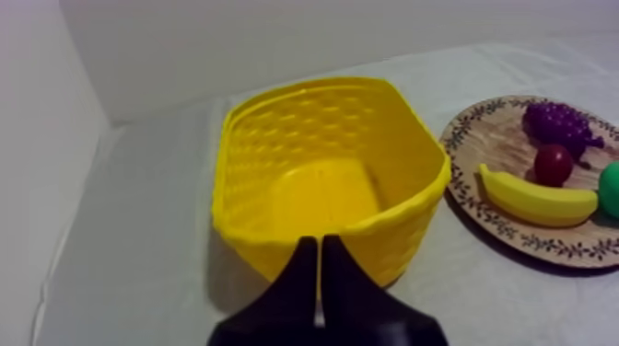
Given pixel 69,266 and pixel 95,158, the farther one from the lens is pixel 95,158.
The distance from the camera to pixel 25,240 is 13.6 inches.
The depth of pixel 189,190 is 18.7 inches.
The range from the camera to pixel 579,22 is 27.0 inches.
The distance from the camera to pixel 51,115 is 17.9 inches.
